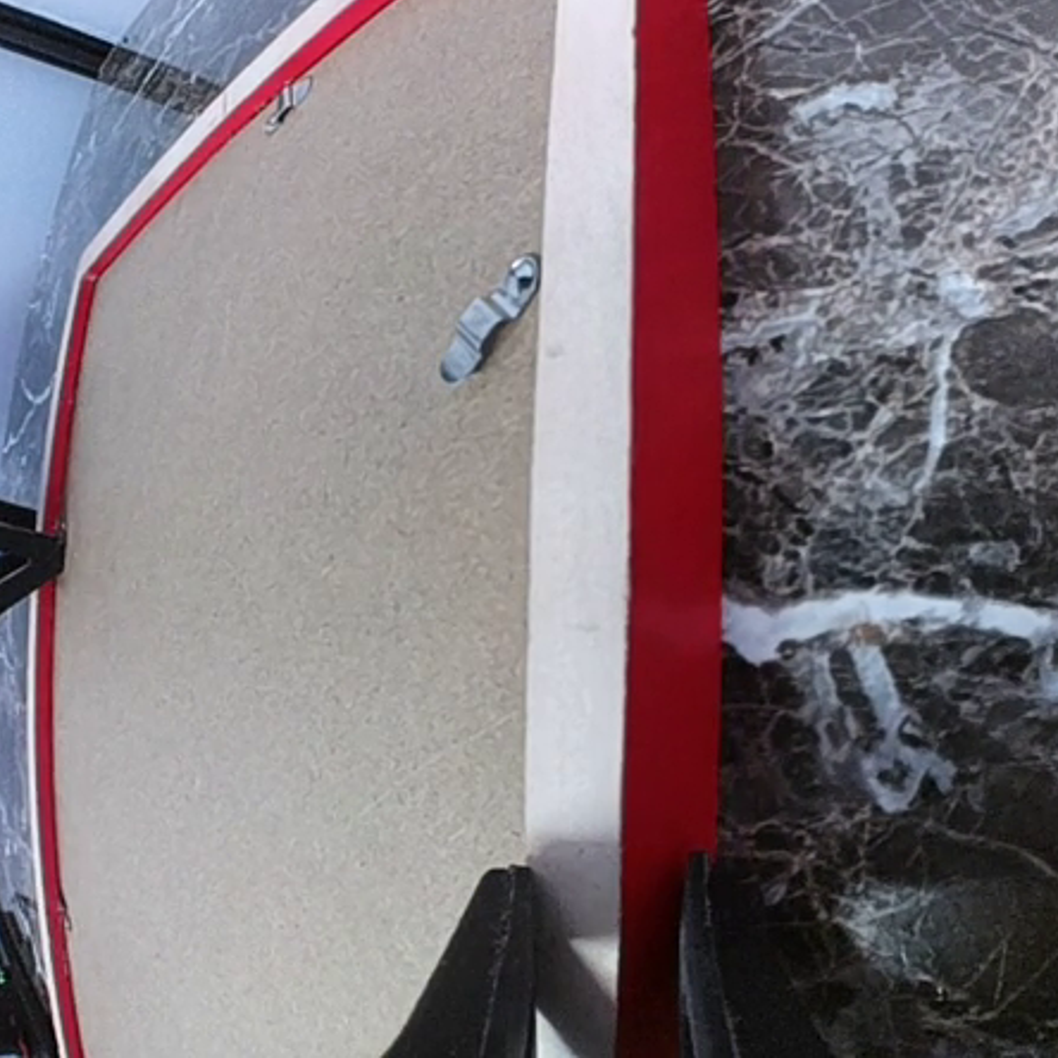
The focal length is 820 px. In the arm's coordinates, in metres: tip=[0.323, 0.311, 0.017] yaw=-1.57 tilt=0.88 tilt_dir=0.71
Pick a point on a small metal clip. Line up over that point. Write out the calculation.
Small metal clip: pixel (496, 308)
Spot straight below the gripper: (608, 901)
Gap right in the picture ≈ -0.023 m
Gap up in the picture ≈ 0.085 m
Picture right, in the arm's axes = (cos(yaw), sin(yaw)) = (cos(-1.57), sin(-1.57)) = (0.001, -1.000)
Picture up, in the arm's axes = (-sin(yaw), cos(yaw)) = (1.000, 0.001)
Move = gap right × picture right + gap up × picture up = -0.023 × (0.001, -1.000) + 0.085 × (1.000, 0.001) = (0.085, 0.023) m
Target = tip + move = (0.323, 0.311) + (0.085, 0.023) = (0.408, 0.334) m
Distance to move = √(0.085² + 0.023²) = 0.088 m
Lined up before the move (within 0.02 m)? 0.088 ≥ 0.02, so no
